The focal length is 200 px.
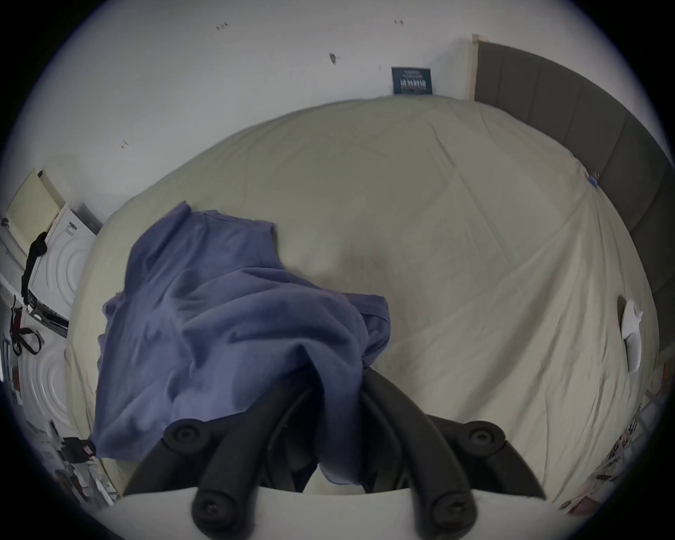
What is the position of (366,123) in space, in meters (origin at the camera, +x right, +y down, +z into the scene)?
(0.067, -0.339, 0.378)

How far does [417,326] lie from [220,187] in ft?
1.368

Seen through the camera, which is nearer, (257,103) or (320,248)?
(320,248)

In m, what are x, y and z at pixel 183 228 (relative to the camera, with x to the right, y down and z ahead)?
(-0.256, -0.070, 0.263)

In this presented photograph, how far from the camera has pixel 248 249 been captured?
8.66 inches

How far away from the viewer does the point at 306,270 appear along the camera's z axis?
0.204 m

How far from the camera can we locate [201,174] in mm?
417

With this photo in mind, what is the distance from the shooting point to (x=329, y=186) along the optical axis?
10.46 inches

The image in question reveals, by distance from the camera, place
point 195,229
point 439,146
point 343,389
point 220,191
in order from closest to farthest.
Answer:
1. point 343,389
2. point 195,229
3. point 439,146
4. point 220,191

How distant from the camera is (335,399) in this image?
0.256 ft

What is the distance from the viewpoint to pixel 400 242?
20.1 cm

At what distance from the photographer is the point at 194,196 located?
13.90 inches

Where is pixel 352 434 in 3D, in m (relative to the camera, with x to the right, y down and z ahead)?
(0.007, 0.077, 0.073)

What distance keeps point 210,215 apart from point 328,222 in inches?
7.50

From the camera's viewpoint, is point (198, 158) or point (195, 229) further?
point (198, 158)

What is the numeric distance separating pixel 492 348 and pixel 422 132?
0.403m

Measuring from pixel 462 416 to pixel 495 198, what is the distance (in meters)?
0.265

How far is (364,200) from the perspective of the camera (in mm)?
239

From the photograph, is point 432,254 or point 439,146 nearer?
point 432,254

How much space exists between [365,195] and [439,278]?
0.139m

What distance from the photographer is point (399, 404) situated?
0.203 ft

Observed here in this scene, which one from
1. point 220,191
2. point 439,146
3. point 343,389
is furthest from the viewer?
point 220,191

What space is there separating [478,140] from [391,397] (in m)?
0.470
